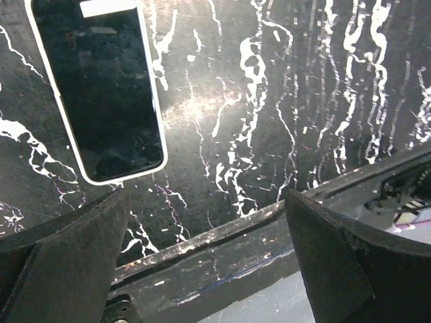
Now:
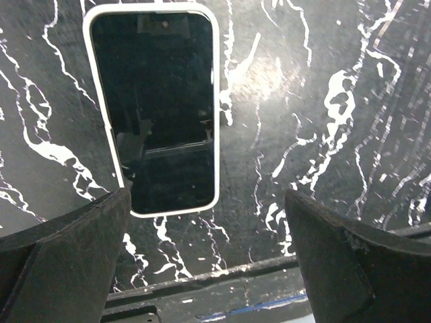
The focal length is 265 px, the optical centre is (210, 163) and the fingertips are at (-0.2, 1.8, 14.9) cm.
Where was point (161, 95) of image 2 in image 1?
[101, 63]
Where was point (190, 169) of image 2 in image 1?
[138, 131]
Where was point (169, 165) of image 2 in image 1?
[118, 128]
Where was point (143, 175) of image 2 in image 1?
[95, 142]
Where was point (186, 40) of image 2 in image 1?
[115, 13]
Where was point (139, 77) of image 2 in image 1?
[79, 47]
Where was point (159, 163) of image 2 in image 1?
[109, 128]
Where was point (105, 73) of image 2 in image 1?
[49, 45]
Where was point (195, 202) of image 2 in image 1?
[147, 165]
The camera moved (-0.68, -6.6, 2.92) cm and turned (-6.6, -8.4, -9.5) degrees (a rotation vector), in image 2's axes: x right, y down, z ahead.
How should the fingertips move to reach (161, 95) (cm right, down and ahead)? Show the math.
Same point in image 1: (101, 63)
Lens distortion: small
With the camera's turn undone = (101, 63) rotated by (6.6, 8.4, 9.5) degrees = (160, 18)
Disparity in y = 18 - 95 = -77 px
Pixels from centre = 18 - 163 = -145 px
Depth = (focal length * move down - pixels from centre * move ahead) / disparity = (265 * (-6.6) - (-145) * 2.92) / (-77) = (-1749 - (-423.4)) / (-77) = -1325.6 / (-77) = 17.2 cm
Right of the camera = (x - centre x) * depth / focal length = (161 - 210) * 17.2 / 265 = -3.2 cm
Down from the camera = (y - centre y) * depth / focal length = (95 - 163) * 17.2 / 265 = -4.4 cm
Offset = (right, down, depth) - fingertips = (-3.2, -4.4, 17.2) - (-0.2, 1.8, 14.9) = (-3.0, -6.2, 2.3) cm
Between the fingers? no
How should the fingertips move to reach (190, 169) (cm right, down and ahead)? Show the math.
Same point in image 1: (138, 131)
Lens distortion: small
With the camera's turn undone = (138, 131) rotated by (6.6, 8.4, 9.5) degrees = (186, 93)
Disparity in y = 93 - 169 = -76 px
Pixels from centre = 93 - 163 = -70 px
Depth = (focal length * move down - pixels from centre * move ahead) / disparity = (265 * (-6.6) - (-70) * 2.92) / (-76) = (-1749 - (-204.4)) / (-76) = -1544.6 / (-76) = 20.3 cm
Right of the camera = (x - centre x) * depth / focal length = (190 - 210) * 20.3 / 265 = -1.5 cm
Down from the camera = (y - centre y) * depth / focal length = (169 - 163) * 20.3 / 265 = 0.5 cm
Offset = (right, down, depth) - fingertips = (-1.5, 0.5, 20.3) - (-0.2, 1.8, 14.9) = (-1.3, -1.3, 5.4) cm
Between the fingers? no
